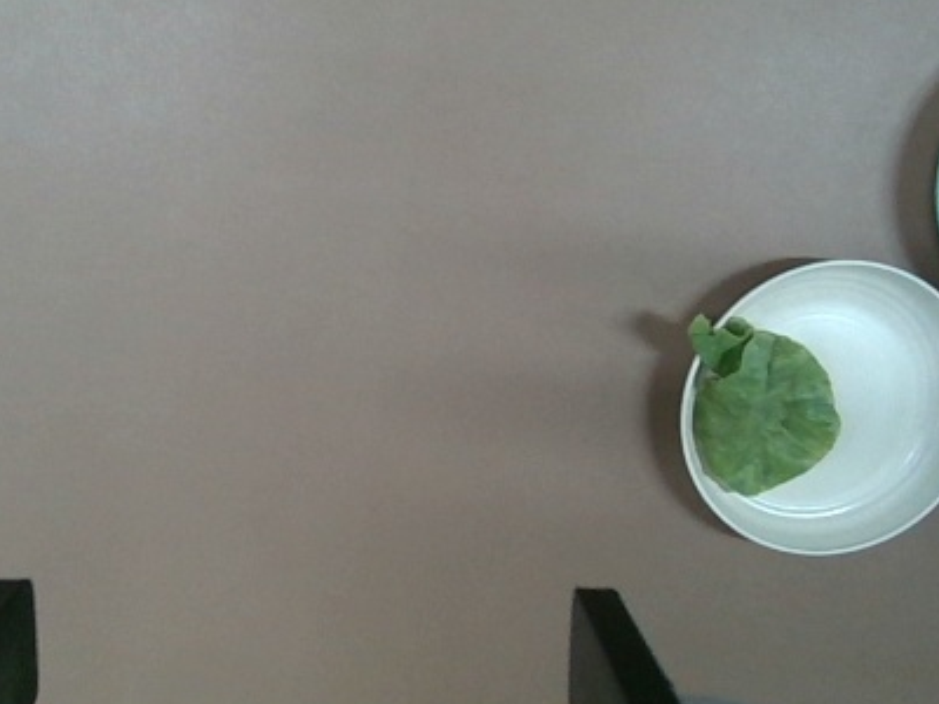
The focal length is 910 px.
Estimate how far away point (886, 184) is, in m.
0.580
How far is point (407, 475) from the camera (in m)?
0.611
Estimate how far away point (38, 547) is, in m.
0.617
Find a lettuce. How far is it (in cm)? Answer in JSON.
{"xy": [764, 402], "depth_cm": 57.7}
